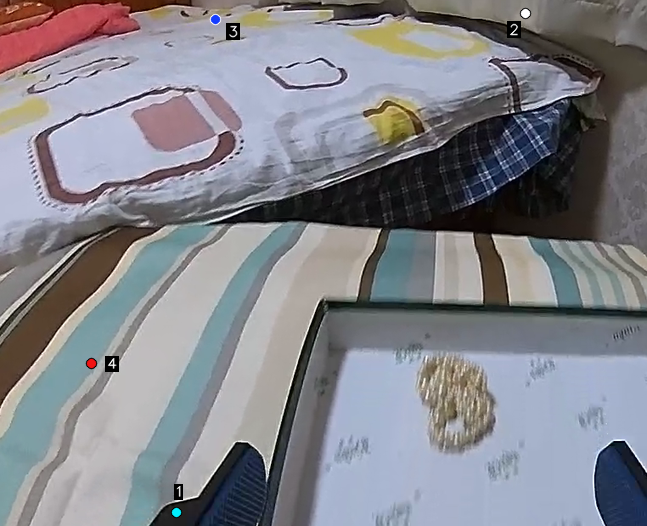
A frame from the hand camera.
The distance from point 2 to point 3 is 103.1 centimetres.
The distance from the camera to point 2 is 81.3 centimetres.
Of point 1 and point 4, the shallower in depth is point 1.
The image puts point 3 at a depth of 150.3 centimetres.
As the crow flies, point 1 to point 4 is 25.5 centimetres.
